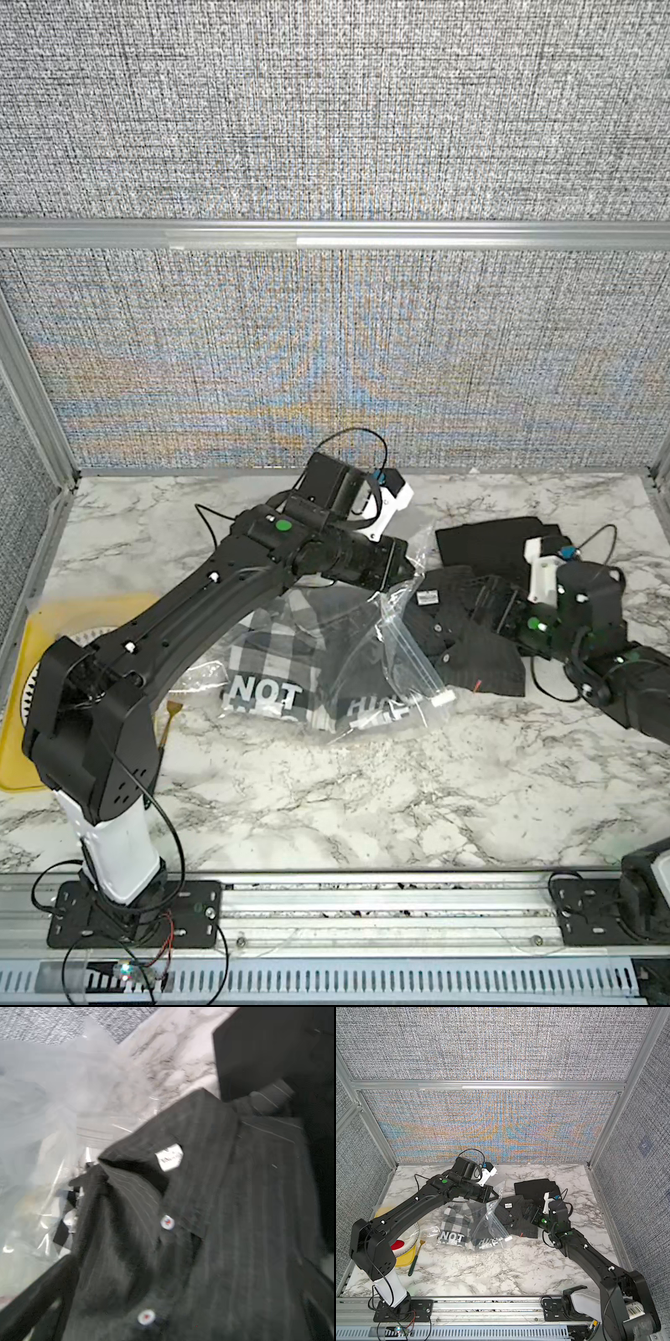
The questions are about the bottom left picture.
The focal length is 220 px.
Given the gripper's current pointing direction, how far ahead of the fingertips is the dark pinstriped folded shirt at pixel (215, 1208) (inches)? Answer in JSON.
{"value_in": 2.9}
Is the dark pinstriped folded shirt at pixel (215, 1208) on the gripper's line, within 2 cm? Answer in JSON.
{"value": false}
